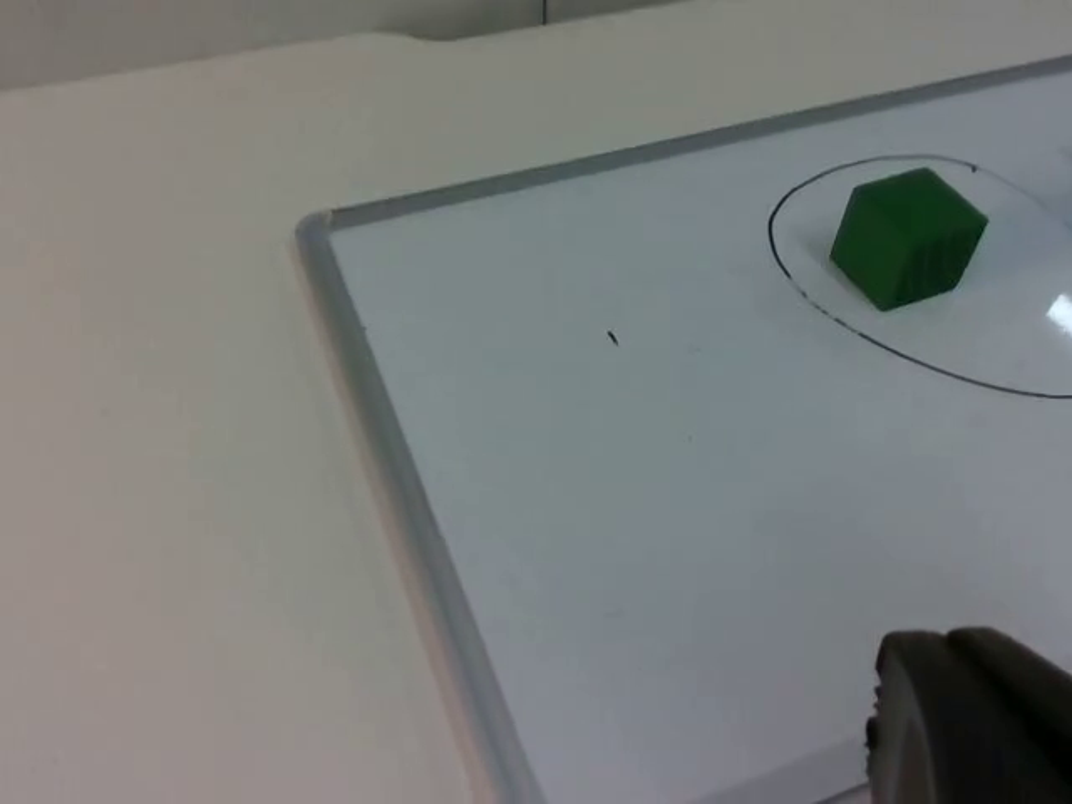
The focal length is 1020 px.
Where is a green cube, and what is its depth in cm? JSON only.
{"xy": [910, 233], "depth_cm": 52.0}
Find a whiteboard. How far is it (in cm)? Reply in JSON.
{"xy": [687, 473], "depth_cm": 48.0}
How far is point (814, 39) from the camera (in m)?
0.738
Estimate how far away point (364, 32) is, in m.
0.749
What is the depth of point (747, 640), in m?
0.424
